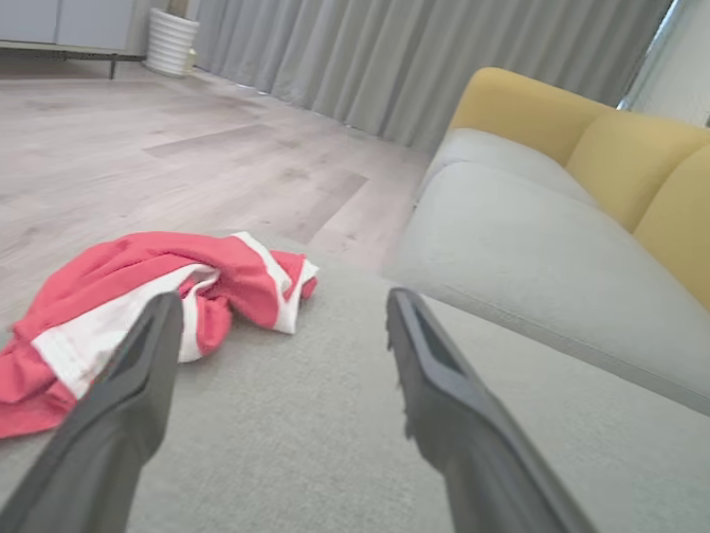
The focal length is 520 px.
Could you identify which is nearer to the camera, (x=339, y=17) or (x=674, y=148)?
(x=674, y=148)

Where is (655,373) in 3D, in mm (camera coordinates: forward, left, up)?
(709, -379, -136)

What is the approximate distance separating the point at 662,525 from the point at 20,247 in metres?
1.133

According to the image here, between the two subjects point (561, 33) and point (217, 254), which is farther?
point (561, 33)

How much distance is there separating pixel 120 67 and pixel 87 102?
42.43 inches

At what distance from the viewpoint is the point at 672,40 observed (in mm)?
3139

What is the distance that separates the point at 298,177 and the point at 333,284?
5.707ft

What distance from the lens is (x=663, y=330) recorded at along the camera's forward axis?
78.3 centimetres

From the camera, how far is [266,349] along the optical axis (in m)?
0.365

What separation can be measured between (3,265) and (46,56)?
232.2cm

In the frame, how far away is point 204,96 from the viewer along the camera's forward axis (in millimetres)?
3080

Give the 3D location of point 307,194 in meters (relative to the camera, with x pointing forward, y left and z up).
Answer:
(2.012, 0.187, 0.281)

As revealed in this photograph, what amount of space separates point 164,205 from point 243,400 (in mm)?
1272

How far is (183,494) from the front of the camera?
246 millimetres

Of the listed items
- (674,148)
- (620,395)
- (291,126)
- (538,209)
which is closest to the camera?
(620,395)

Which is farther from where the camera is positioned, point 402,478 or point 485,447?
point 402,478

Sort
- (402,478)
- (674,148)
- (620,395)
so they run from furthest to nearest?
(674,148) → (620,395) → (402,478)

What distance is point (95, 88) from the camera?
7.836 ft

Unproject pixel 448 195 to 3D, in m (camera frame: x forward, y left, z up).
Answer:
(1.208, -0.206, 0.160)

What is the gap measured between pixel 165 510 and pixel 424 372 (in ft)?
0.682

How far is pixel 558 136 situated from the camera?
111.64 inches

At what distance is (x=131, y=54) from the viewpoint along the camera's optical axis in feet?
10.587

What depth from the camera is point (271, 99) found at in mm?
3827
